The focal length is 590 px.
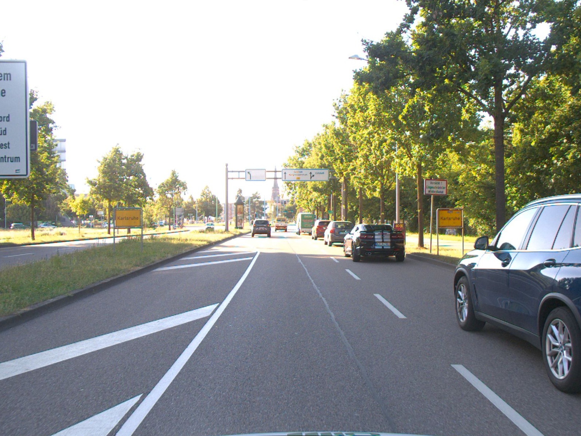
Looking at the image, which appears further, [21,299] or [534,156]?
[534,156]

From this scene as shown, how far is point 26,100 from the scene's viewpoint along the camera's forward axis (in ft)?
34.5

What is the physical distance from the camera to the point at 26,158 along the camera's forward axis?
1051 cm

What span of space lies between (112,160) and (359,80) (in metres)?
52.0

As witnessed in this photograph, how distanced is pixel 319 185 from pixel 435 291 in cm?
5255

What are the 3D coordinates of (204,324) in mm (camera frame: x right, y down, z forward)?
(-1243, 1475, 8561)

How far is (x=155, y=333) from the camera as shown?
26.2 ft

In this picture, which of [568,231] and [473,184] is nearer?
[568,231]

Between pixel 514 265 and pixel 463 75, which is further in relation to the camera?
pixel 463 75

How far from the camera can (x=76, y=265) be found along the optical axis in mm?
17158

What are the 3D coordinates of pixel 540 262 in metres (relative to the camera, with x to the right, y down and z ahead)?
(2.62, 0.44, 6.09)

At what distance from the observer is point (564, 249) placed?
5.56 m

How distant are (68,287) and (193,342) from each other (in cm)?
522

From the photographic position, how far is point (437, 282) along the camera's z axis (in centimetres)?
1422

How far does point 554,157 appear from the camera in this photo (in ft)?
90.8

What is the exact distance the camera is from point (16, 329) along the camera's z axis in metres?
8.11

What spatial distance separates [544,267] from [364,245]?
1445cm

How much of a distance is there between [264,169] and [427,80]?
1724 inches

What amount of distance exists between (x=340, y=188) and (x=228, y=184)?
43.7ft

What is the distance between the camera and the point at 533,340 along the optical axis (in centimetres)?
620

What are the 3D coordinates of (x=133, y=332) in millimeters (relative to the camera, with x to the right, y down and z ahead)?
(-2127, 1473, 7998)

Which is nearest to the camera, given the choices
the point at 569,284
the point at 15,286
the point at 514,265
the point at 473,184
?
the point at 569,284

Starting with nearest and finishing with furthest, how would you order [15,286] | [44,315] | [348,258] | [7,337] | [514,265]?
[514,265] → [7,337] → [44,315] → [15,286] → [348,258]
